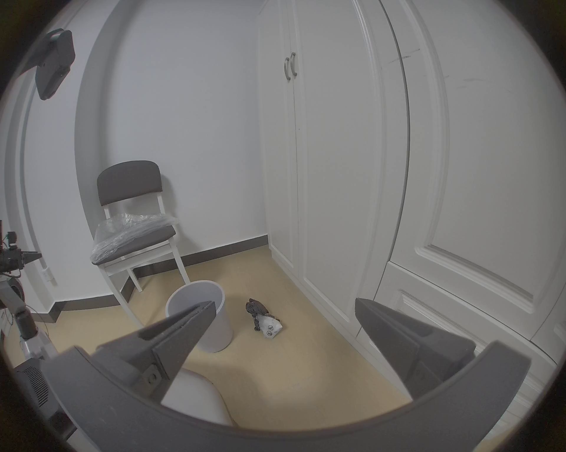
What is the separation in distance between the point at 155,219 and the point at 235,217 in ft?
1.959

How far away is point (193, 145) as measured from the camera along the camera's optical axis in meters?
0.828

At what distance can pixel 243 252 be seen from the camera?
124.8 cm

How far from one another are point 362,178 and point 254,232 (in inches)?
40.38

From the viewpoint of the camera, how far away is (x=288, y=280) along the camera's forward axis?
2.979 feet

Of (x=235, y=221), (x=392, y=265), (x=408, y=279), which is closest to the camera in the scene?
(x=408, y=279)

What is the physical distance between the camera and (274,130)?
656 mm

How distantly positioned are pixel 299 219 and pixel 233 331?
0.585 metres

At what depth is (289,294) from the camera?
2.631 ft

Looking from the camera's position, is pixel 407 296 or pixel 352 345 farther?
pixel 352 345

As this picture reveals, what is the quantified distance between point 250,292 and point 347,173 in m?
0.773

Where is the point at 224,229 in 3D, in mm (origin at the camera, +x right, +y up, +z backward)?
(-444, -22, -1125)

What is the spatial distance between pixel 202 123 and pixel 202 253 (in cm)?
92.8

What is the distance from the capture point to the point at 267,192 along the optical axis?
0.898m

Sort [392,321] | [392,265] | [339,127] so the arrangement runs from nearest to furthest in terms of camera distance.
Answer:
[392,321] < [392,265] < [339,127]

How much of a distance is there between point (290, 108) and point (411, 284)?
26.72 inches

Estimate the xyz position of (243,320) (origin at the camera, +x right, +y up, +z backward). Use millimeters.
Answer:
(-187, -446, -648)

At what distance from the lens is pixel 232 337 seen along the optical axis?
0.559 metres

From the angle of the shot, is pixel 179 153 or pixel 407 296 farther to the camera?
pixel 179 153

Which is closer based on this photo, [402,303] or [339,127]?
[402,303]

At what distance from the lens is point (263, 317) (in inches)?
23.09

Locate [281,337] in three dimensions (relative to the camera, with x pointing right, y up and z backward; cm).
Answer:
(-0.3, -47.3, -56.3)

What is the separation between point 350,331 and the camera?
0.472 meters
